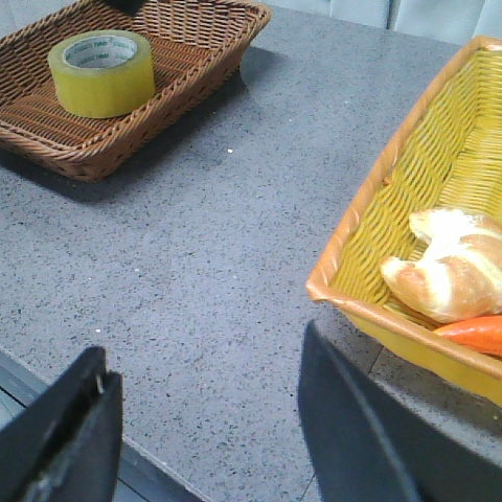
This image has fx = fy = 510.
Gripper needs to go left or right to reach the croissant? right
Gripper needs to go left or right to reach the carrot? right
